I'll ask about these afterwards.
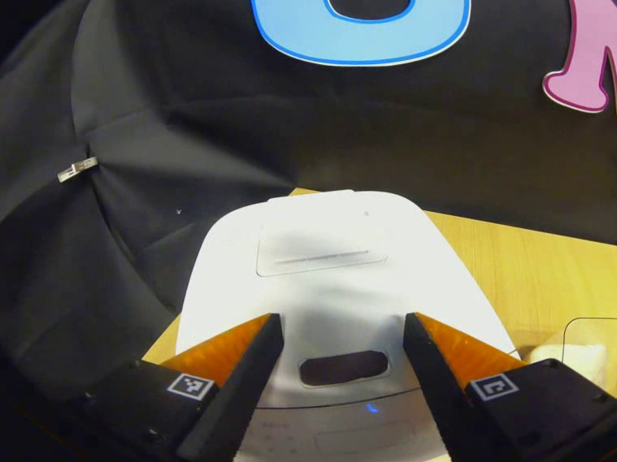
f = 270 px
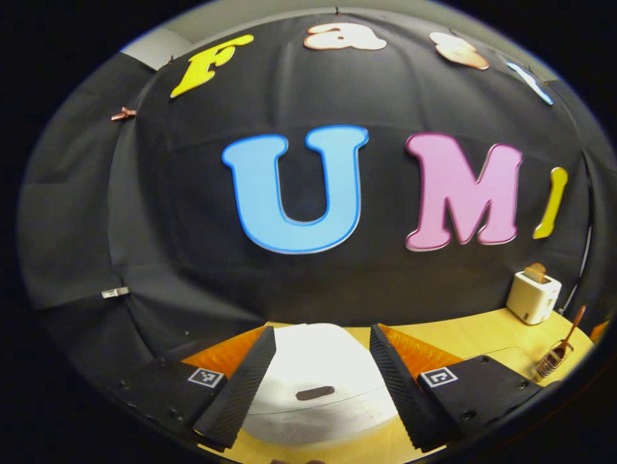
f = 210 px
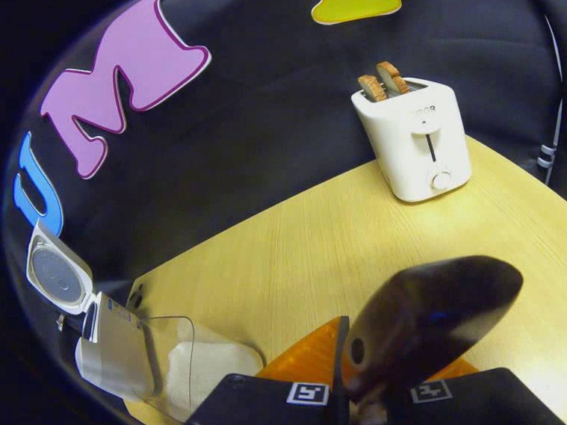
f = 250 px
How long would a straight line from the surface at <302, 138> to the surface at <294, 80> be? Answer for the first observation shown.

130 millimetres

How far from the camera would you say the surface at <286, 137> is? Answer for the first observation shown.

453 millimetres

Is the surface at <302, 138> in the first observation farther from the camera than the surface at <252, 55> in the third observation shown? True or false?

True

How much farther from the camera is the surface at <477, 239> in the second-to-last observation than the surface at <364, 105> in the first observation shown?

61 millimetres

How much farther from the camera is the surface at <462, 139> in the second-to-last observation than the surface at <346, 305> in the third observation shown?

72 millimetres

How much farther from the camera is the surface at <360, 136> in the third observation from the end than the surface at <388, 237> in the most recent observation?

95 millimetres

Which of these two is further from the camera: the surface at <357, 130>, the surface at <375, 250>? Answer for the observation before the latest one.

The surface at <375, 250>

